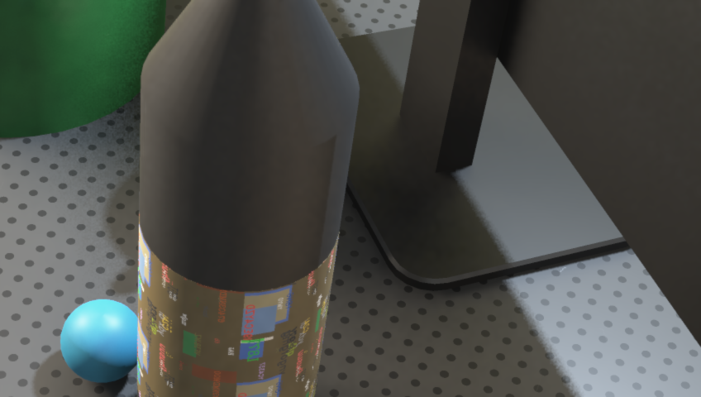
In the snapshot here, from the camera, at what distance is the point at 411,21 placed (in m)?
1.01

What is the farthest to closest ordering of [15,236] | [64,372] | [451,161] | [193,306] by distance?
[451,161] > [15,236] > [64,372] > [193,306]

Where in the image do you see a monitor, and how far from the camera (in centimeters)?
(512, 169), 90.3 centimeters

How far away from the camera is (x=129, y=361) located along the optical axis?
74.8 centimetres

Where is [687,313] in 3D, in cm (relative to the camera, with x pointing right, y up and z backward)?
(16.2, -5.5, -70.9)

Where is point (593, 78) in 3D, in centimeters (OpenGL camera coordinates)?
(12.4, 6.1, -74.9)

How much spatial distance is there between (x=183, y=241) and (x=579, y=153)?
261 mm

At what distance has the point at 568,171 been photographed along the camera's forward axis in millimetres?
907

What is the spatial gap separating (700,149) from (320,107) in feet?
0.66

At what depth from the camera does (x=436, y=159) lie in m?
0.89

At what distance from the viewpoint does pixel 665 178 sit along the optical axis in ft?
2.31

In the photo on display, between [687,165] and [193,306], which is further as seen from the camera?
[687,165]

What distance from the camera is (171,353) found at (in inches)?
25.86

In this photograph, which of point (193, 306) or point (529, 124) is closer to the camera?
point (193, 306)

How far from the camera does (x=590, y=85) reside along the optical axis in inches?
29.64

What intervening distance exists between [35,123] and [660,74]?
38.8cm

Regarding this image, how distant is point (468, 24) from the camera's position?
814 mm

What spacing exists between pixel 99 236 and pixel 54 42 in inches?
4.50
